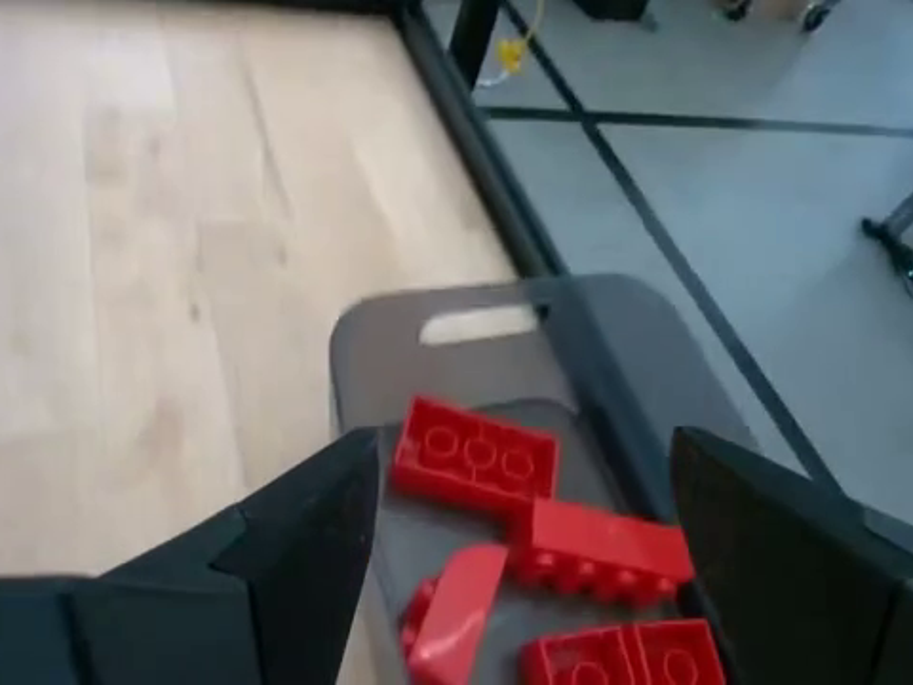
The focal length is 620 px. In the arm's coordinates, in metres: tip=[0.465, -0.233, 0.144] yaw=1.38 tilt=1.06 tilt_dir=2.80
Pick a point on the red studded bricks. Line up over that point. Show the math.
Red studded bricks: at (474, 453)
Going straight down, the gripper lands at: (408, 613)
Gap right in the picture ≈ 0.025 m
Gap up in the picture ≈ 0.066 m
Picture right, in the arm's axes = (cos(yaw), sin(yaw)) = (cos(1.38), sin(1.38)) = (0.190, 0.982)
Picture up, in the arm's axes = (-sin(yaw), cos(yaw)) = (-0.982, 0.190)
Move = gap right × picture right + gap up × picture up = 0.025 × (0.190, 0.982) + 0.066 × (-0.982, 0.190) = (-0.060, 0.037) m
Target = tip + move = (0.465, -0.233) + (-0.060, 0.037) = (0.405, -0.196) m
Length of the move = √((-0.060)² + 0.037²) = 0.070 m
Lined up before moving (within 0.02 m)? 0.070 ≥ 0.02, so no
